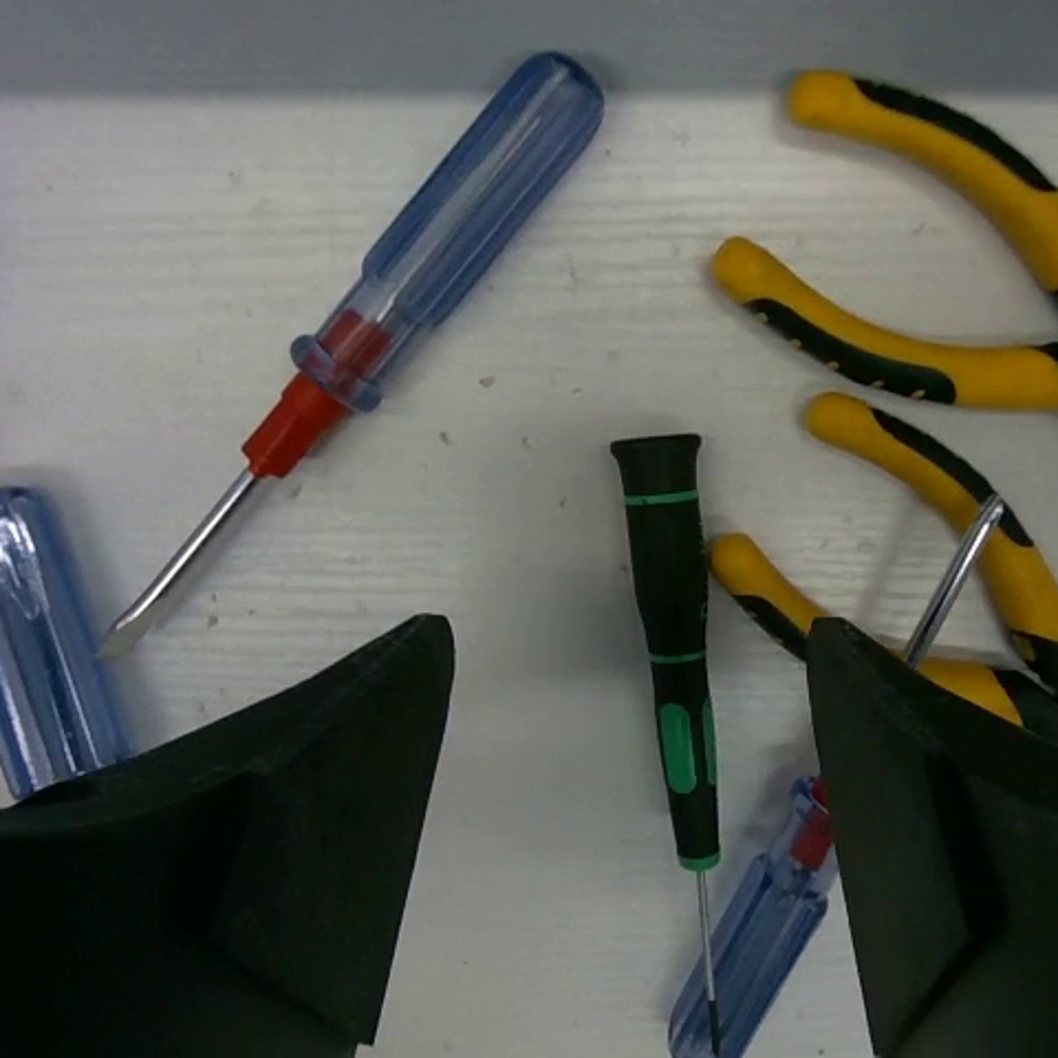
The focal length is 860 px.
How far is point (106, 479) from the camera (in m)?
0.187
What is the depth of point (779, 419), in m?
0.193
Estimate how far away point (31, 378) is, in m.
0.182
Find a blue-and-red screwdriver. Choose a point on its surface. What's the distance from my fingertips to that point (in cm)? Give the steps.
Where the fingertips would meet: at (625, 635), depth ≈ 14.9 cm
Blue-and-red screwdriver: at (424, 245), depth ≈ 16.9 cm
Forward = object depth - fingertip depth = 16.9 - 14.9 = 2.0 cm
Right of the fingertips ≈ -4.1 cm
Down from the fingertips ≈ -7.5 cm
Distance = √(forward² + right² + down²) = √(2.0² + (-4.1)² + (-7.5)²) = 8.8 cm
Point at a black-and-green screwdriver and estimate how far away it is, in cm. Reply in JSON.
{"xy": [675, 664], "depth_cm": 18.6}
